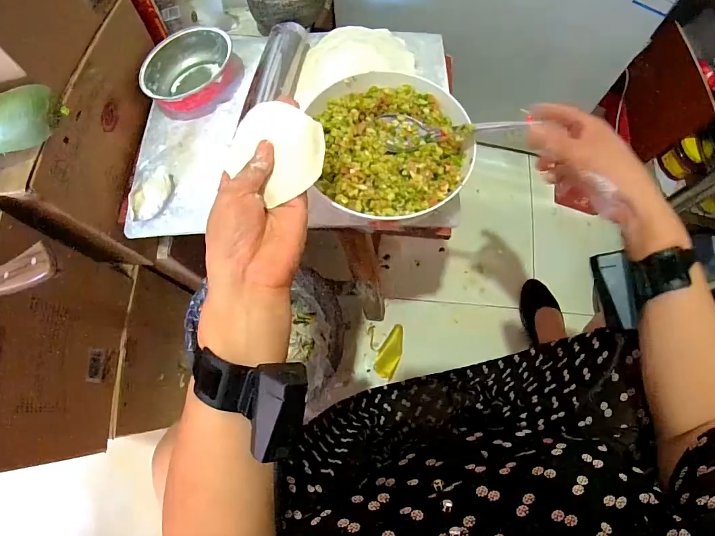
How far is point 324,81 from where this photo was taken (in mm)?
535

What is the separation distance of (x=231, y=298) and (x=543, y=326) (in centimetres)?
73.3

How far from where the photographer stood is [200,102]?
18.58 inches

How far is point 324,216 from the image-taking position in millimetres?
467

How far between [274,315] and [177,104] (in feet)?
1.100

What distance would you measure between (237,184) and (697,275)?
0.377m

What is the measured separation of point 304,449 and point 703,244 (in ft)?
2.986

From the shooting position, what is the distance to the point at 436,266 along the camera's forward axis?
2.939ft

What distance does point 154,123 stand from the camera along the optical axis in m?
0.498

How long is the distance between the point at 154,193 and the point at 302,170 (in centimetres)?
24.0

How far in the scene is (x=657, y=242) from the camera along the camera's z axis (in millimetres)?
288

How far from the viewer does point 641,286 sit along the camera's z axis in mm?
298

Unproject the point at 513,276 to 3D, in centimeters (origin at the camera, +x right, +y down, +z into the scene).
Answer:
(34.9, 1.5, 89.3)

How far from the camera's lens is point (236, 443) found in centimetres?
26.7

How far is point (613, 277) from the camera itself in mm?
306

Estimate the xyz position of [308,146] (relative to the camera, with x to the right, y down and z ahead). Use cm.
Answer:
(-3.8, -9.4, 31.1)

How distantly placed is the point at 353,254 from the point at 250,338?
0.360 metres

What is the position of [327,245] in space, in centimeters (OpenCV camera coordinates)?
(-4.5, -3.5, 63.1)
